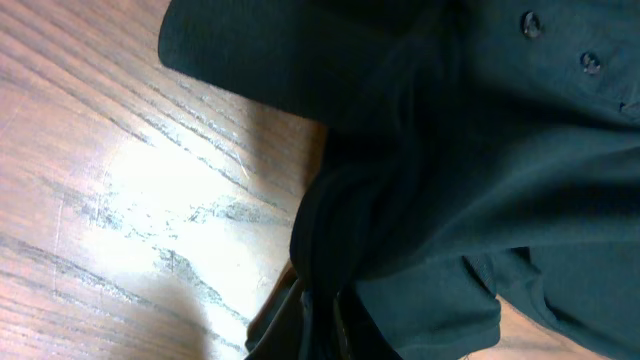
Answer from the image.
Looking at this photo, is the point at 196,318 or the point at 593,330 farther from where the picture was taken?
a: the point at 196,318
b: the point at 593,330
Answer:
b
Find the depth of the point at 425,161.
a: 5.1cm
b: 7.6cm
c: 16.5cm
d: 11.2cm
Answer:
c
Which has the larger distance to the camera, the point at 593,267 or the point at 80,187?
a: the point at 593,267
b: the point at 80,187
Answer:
a
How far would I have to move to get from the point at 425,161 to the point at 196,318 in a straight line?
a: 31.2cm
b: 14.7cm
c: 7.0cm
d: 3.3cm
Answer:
b
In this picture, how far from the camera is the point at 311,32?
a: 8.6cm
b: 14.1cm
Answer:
b
